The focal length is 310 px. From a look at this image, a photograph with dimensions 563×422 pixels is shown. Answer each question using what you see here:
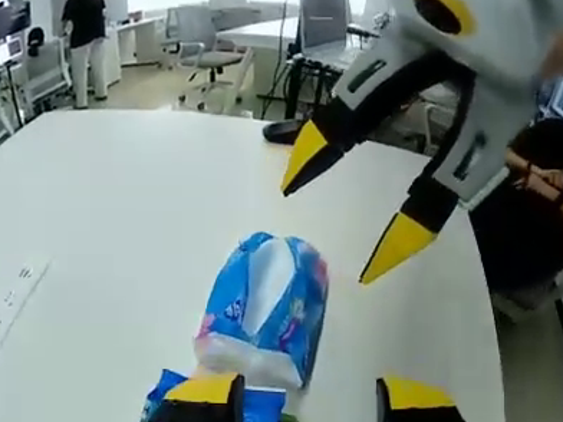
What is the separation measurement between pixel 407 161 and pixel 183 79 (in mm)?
3337

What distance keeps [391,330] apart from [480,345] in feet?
0.37

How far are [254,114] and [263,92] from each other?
0.39 metres

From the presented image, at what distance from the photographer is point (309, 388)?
232mm

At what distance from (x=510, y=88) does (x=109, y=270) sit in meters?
0.39

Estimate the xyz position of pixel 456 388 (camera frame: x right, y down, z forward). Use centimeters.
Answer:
(17.0, 17.3, 22.4)

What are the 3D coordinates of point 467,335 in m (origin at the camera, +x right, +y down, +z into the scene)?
(0.206, 0.136, 0.270)

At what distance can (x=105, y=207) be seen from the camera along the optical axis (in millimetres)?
397

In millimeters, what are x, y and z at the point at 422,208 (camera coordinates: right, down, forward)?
(70, -2, 139)

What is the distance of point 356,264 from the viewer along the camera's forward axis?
34.2 cm

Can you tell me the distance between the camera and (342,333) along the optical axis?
0.27 meters

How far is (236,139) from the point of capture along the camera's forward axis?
55.3cm

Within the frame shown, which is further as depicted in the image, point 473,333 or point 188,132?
point 188,132

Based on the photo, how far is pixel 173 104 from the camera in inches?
103.28

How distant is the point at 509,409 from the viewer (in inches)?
29.95

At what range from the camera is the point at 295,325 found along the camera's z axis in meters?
0.23

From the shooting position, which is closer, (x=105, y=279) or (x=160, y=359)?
(x=160, y=359)

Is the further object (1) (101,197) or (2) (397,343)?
(1) (101,197)

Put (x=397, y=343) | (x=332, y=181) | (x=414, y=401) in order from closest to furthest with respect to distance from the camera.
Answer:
1. (x=414, y=401)
2. (x=397, y=343)
3. (x=332, y=181)

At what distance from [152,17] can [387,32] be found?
4.75 m

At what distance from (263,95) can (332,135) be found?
2.79 metres

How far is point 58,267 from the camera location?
1.011ft

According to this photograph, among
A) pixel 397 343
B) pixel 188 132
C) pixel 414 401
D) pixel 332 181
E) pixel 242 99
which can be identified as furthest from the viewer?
pixel 242 99
